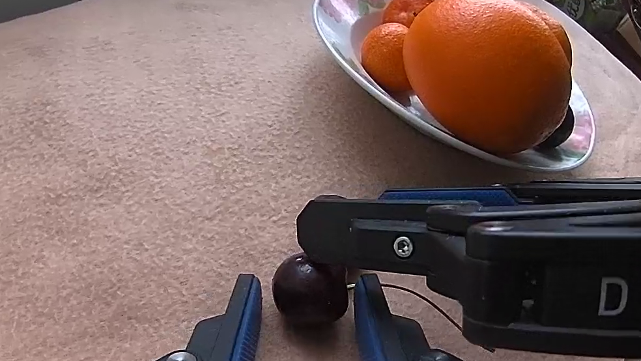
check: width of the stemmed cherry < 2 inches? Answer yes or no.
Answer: yes
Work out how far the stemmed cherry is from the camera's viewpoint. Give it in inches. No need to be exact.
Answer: around 5 inches
